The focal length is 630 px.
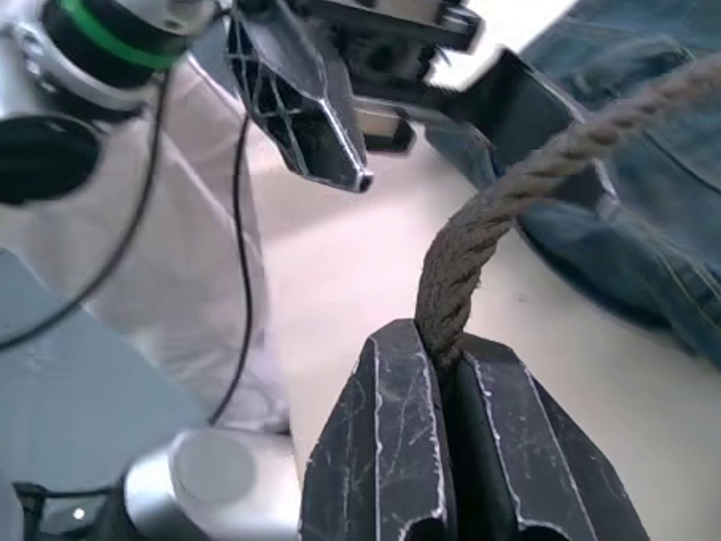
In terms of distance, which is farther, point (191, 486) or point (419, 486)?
point (191, 486)

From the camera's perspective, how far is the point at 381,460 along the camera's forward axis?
0.061 metres

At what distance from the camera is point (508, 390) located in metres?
0.071

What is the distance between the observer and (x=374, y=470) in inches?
2.37

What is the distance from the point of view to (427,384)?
71 millimetres

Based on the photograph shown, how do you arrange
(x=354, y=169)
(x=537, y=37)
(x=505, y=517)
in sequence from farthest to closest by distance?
1. (x=537, y=37)
2. (x=354, y=169)
3. (x=505, y=517)

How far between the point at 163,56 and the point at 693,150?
23.3cm

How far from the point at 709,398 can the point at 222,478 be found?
0.310 meters

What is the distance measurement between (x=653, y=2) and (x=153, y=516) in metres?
0.427

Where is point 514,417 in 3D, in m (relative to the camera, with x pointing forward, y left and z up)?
(0.067, -0.017, -0.016)

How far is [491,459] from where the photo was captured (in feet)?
0.206

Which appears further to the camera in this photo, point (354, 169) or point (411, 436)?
point (354, 169)

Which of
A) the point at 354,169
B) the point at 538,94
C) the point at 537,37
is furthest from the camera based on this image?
the point at 537,37

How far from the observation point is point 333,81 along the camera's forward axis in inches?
5.94

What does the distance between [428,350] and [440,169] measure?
0.830 feet

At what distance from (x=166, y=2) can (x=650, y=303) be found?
0.222m

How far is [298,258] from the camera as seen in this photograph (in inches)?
12.66

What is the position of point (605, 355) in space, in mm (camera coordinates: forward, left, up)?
(220, -88, -31)

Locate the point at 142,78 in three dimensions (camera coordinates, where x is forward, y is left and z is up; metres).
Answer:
(0.289, 0.099, 0.087)

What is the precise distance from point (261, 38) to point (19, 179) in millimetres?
184

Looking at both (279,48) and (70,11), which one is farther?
(70,11)

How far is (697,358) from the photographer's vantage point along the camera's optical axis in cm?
20.5

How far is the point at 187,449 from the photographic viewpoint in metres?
0.423
